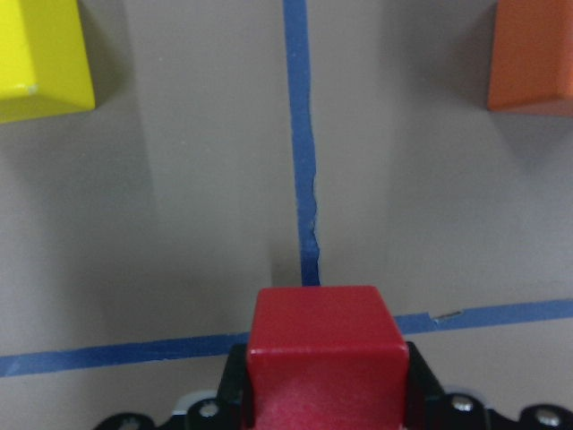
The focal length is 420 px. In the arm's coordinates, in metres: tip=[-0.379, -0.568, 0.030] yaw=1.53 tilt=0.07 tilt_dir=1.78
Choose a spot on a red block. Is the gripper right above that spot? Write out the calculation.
Red block: pixel (327, 356)
Where the gripper would land: (321, 365)
Offset right in the image ≈ -0.002 m
Offset up in the image ≈ 0.018 m
Image right, in the arm's axes = (cos(yaw), sin(yaw)) = (cos(1.53), sin(1.53)) = (0.041, 0.999)
Image up, in the arm's axes = (-sin(yaw), cos(yaw)) = (-0.999, 0.041)
Move = offset right * image right + offset up * image up = -0.002 * (0.041, 0.999) + 0.018 * (-0.999, 0.041) = (-0.018, -0.001) m
Goal = tip + move = (-0.379, -0.568) + (-0.018, -0.001) = (-0.397, -0.569) m
Length of the move = sqrt((-0.018)^2 + (-0.001)^2) = 0.018 m
Lined up (within 0.02 m)? 0.018 < 0.02, so yes
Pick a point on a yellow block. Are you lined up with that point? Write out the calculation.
Yellow block: pixel (45, 69)
Where the gripper would land: (321, 365)
Offset right in the image ≈ -0.090 m
Offset up in the image ≈ 0.109 m
Image right, in the arm's axes = (cos(yaw), sin(yaw)) = (cos(1.53), sin(1.53)) = (0.041, 0.999)
Image up, in the arm's axes = (-sin(yaw), cos(yaw)) = (-0.999, 0.041)
Move = offset right * image right + offset up * image up = -0.090 * (0.041, 0.999) + 0.109 * (-0.999, 0.041) = (-0.113, -0.085) m
Goal = tip + move = (-0.379, -0.568) + (-0.113, -0.085) = (-0.492, -0.653) m
Length of the move = sqrt((-0.113)^2 + (-0.085)^2) = 0.141 m
Lined up (within 0.02 m)? 0.141 >= 0.02, so no
